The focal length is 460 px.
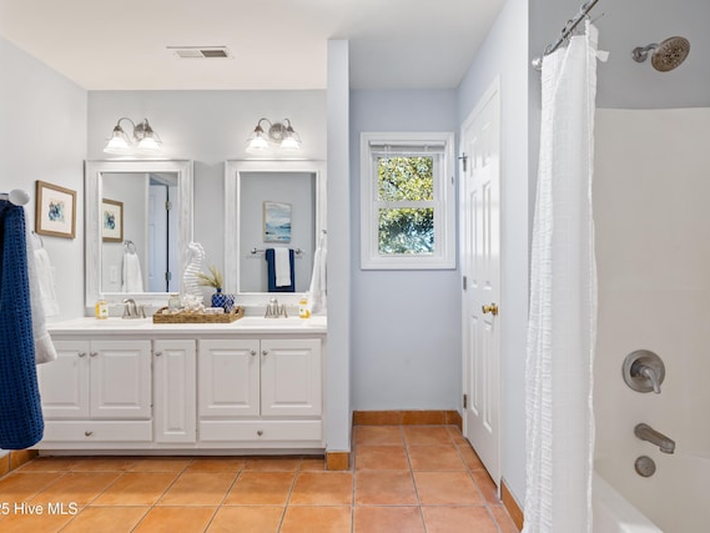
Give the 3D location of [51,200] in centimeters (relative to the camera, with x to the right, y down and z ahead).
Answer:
(-203, -44, 313)

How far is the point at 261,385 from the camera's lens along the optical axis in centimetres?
284

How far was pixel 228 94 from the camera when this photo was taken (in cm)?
348

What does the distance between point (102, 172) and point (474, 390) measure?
10.1 feet

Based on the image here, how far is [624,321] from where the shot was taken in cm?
189

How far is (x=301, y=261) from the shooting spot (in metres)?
3.43

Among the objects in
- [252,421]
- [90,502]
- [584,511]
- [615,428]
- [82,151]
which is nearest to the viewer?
[584,511]

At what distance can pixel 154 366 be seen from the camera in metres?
2.85

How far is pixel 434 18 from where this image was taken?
2.49 m

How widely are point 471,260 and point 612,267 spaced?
1.21 meters

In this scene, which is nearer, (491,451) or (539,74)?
(539,74)

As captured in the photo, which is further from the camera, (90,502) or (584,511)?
(90,502)

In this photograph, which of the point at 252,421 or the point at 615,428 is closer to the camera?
the point at 615,428

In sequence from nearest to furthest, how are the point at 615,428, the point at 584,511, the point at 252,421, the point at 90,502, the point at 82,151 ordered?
the point at 584,511, the point at 615,428, the point at 90,502, the point at 252,421, the point at 82,151

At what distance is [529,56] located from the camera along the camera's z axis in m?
1.95

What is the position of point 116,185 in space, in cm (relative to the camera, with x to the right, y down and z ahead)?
(-179, -61, 349)

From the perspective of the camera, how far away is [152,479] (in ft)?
8.60

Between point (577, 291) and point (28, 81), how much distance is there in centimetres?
337

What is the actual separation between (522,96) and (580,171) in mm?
839

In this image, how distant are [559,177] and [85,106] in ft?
11.4

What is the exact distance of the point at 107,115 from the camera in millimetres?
3489

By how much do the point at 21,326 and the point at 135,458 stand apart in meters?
1.82

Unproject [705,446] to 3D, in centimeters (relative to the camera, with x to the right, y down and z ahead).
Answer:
(144, 74, 187)
